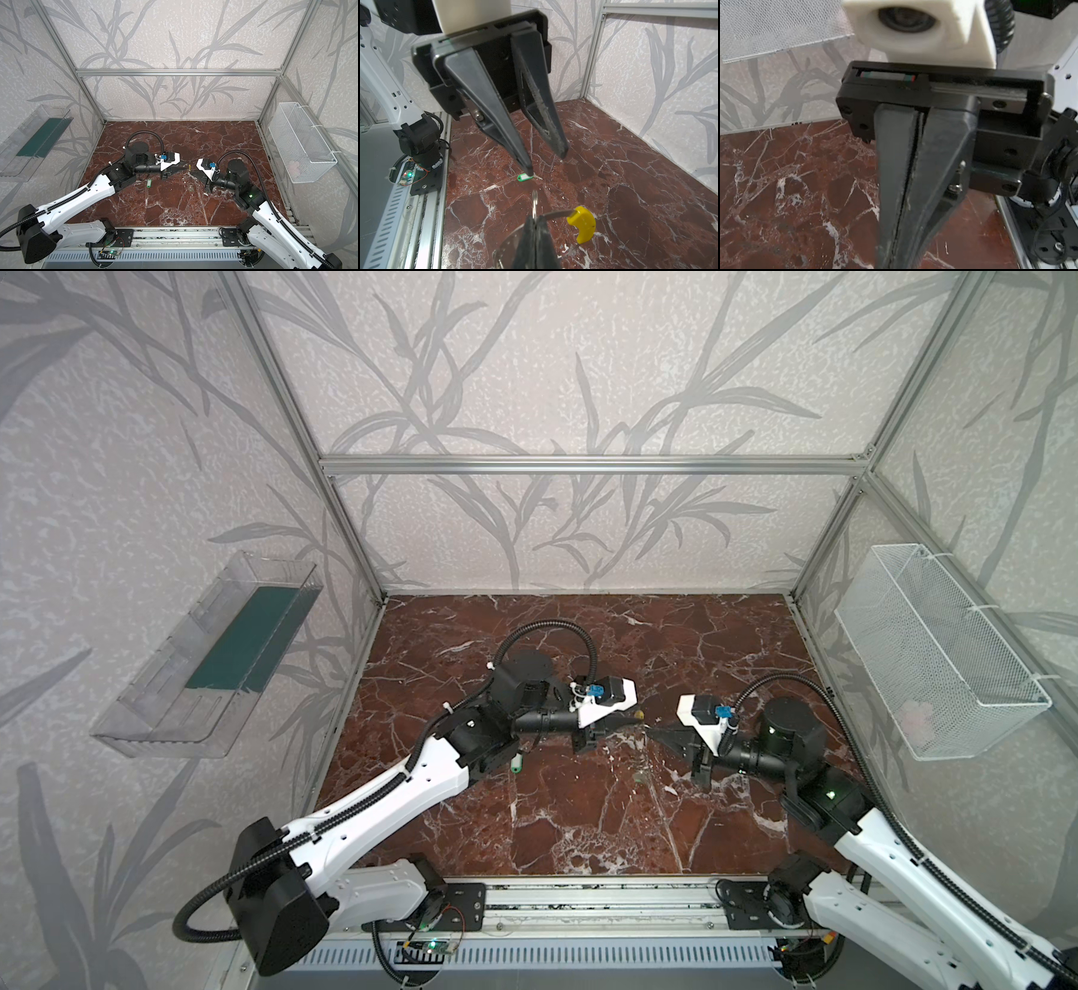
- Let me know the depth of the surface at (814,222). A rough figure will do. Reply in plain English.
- The scene depth at the surface at (814,222) is 0.47 meters.
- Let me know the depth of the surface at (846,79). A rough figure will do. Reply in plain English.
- The scene depth at the surface at (846,79) is 0.16 meters.
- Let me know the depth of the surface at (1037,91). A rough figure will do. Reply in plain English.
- The scene depth at the surface at (1037,91) is 0.14 meters.
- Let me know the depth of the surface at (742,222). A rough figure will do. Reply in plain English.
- The scene depth at the surface at (742,222) is 0.47 meters.
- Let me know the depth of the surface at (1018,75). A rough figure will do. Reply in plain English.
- The scene depth at the surface at (1018,75) is 0.14 meters.
